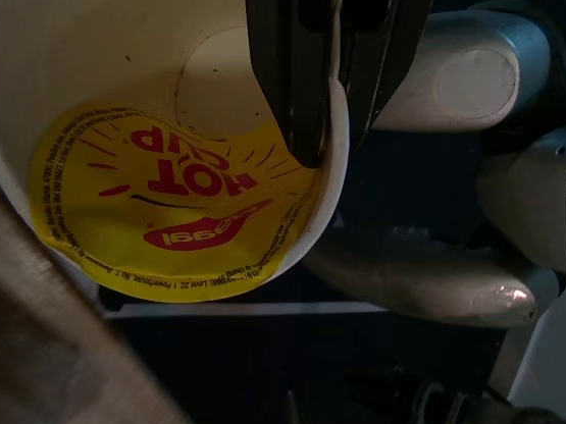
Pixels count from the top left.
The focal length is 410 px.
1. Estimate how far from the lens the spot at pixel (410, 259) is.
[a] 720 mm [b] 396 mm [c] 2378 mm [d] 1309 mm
b
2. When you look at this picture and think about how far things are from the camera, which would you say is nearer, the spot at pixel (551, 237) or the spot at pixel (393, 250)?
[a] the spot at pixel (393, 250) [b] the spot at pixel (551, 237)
b
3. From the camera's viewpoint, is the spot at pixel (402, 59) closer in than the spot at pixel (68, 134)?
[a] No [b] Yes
b
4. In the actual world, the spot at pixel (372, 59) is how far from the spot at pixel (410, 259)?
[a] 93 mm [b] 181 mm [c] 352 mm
c
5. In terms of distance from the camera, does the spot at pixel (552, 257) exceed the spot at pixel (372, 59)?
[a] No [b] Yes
b
